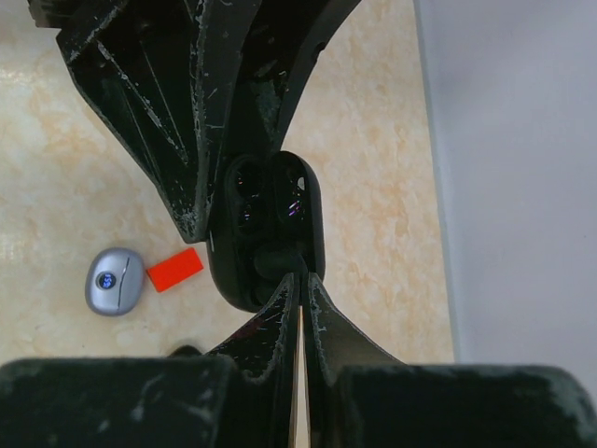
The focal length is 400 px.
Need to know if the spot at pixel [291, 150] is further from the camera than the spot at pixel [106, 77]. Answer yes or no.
Yes
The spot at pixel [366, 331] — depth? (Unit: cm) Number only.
53
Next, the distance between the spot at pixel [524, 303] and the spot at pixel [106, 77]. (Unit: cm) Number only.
58
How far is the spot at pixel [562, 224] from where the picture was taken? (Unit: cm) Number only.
50
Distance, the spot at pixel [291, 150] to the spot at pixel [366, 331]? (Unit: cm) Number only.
26
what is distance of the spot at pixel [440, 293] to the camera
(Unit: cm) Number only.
61
